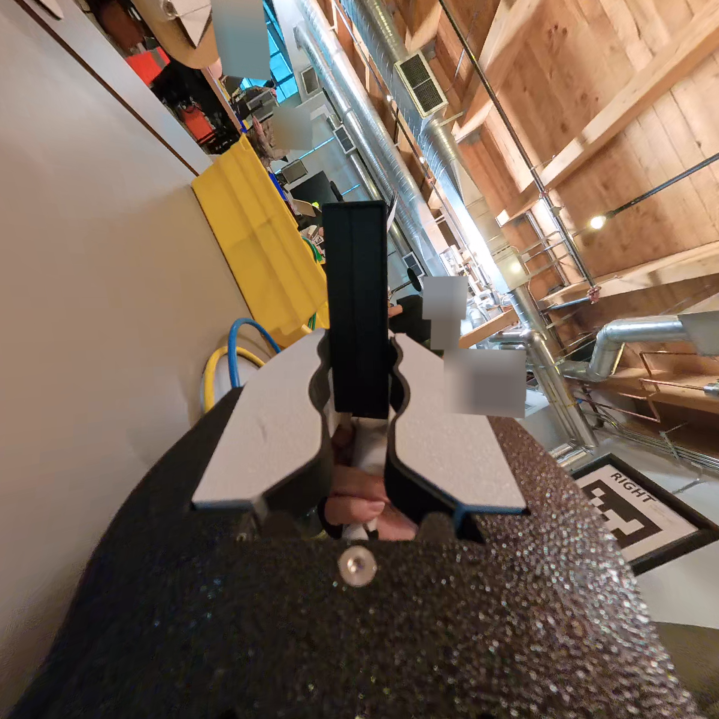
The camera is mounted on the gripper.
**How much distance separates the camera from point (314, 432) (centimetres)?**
8 cm

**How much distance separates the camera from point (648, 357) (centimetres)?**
332 cm

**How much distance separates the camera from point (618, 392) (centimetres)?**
333 cm

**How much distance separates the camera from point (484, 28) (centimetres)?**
311 cm

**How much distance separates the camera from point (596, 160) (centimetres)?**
277 cm

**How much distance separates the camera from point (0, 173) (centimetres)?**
14 cm

